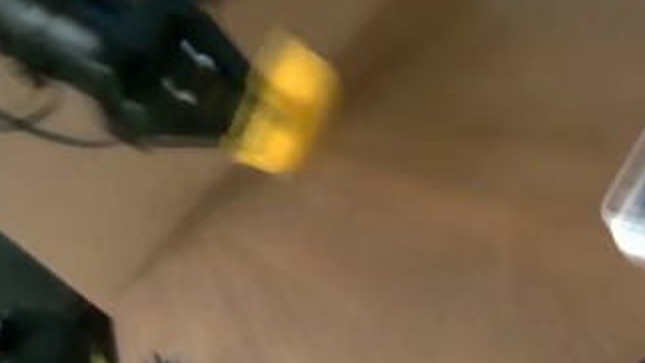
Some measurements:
[INFO] more remote of point (378, 244) and point (72, 54): point (378, 244)
[INFO] point (528, 268) depth: 36.4 centimetres
[INFO] farther one between point (444, 234) and point (518, 334): point (444, 234)
[INFO] more distant of point (254, 354) / point (546, 134): point (254, 354)
[INFO] straight-line distance point (378, 244) to point (528, 268): 15.1 centimetres
[INFO] Distance (point (518, 334), point (546, 134)): 15.8 centimetres
